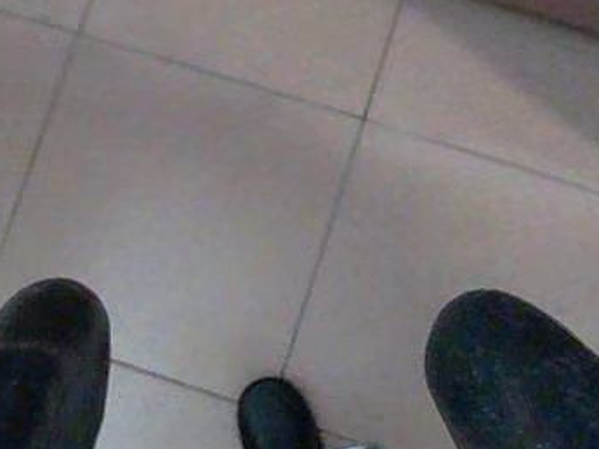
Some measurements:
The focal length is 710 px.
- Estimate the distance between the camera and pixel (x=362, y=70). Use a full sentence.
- As far as I can tell, pixel (x=362, y=70) is 67.9cm from the camera.
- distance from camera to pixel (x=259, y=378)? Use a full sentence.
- Pixel (x=259, y=378) appears at a camera distance of 63.6cm.
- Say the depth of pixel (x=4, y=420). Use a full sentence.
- Pixel (x=4, y=420) is at a depth of 6.3cm.
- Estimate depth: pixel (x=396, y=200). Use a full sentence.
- The z-distance from the camera to pixel (x=396, y=200) is 66.6cm.
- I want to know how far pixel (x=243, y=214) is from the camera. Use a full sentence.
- Seen from the camera, pixel (x=243, y=214) lies at a depth of 65.5cm.
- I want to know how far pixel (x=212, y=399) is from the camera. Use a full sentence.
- The scene depth at pixel (x=212, y=399) is 62.8cm.
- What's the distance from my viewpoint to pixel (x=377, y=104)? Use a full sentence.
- The depth of pixel (x=377, y=104) is 67.6cm.
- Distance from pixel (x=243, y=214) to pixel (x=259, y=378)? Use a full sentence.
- The distance of pixel (x=259, y=378) from pixel (x=243, y=214) is about 15.3cm.
